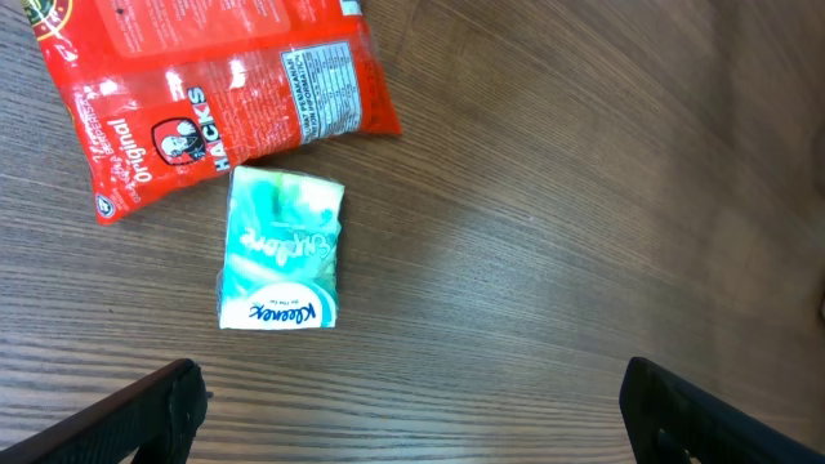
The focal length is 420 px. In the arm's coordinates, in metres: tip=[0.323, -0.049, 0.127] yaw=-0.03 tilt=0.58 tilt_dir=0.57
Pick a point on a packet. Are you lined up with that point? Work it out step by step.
Packet: pixel (279, 295)
Going straight down, the gripper lands at: (297, 275)
Gap right in the image ≈ -0.009 m
Gap up in the image ≈ -0.008 m
Image right, in the arm's axes = (cos(yaw), sin(yaw)) = (cos(-0.03), sin(-0.03)) = (1.000, -0.030)
Image up, in the arm's axes = (-sin(yaw), cos(yaw)) = (0.030, 1.000)
Move = gap right × image right + gap up × image up = -0.009 × (1.000, -0.030) + (-0.008) × (0.030, 1.000) = (-0.009, -0.008) m
New position = tip + move = (0.323, -0.049) + (-0.009, -0.008) = (0.314, -0.057) m
Length of the move = √((-0.009)² + (-0.008)²) = 0.012 m
Lined up (within 0.02 m)? 0.012 < 0.02, so yes
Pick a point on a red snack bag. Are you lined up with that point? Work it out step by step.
Red snack bag: pixel (204, 83)
Going straight down, the gripper lands at: (297, 275)
Gap right in the image ≈ -0.034 m
Gap up in the image ≈ 0.080 m
Image right, in the arm's axes = (cos(yaw), sin(yaw)) = (cos(-0.03), sin(-0.03)) = (1.000, -0.030)
Image up, in the arm's axes = (-sin(yaw), cos(yaw)) = (0.030, 1.000)
Move = gap right × image right + gap up × image up = -0.034 × (1.000, -0.030) + 0.080 × (0.030, 1.000) = (-0.032, 0.081) m
New position = tip + move = (0.323, -0.049) + (-0.032, 0.081) = (0.291, 0.032) m
Length of the move = √((-0.032)² + 0.081²) = 0.087 m
Lined up (within 0.02 m)? 0.087 ≥ 0.02, so no
